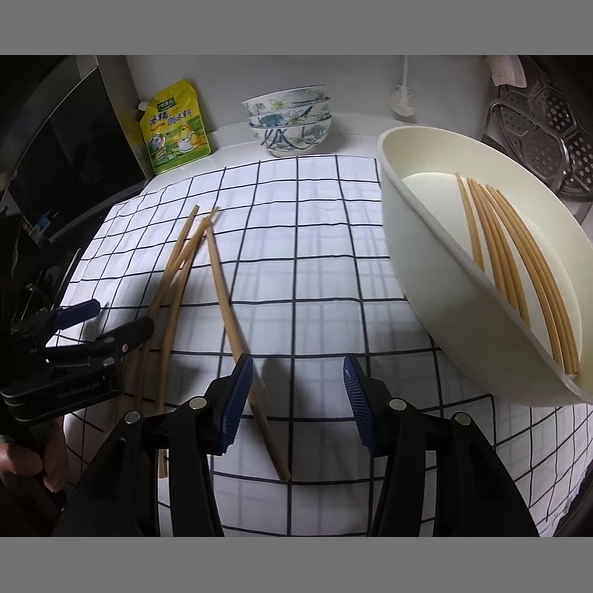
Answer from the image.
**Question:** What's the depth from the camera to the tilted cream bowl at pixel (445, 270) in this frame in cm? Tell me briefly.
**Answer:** Roughly 8.0 cm from the viewpoint.

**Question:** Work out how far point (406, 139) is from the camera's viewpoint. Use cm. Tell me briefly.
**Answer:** It's about 15.0 cm away.

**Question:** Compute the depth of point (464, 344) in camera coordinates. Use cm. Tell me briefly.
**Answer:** 8.9 cm or so.

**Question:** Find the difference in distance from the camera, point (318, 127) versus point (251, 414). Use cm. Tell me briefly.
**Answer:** About 10.0 cm further away.

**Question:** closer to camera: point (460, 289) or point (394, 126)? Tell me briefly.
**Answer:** point (460, 289)

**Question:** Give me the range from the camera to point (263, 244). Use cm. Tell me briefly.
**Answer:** 18.5 cm from the camera.

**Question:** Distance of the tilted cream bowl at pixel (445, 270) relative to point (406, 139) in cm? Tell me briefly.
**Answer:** About 16.2 cm.

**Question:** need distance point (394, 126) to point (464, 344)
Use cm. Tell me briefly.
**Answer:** My estimate is 41.0 cm.

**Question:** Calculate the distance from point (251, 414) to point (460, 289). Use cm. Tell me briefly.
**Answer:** approx 12.6 cm

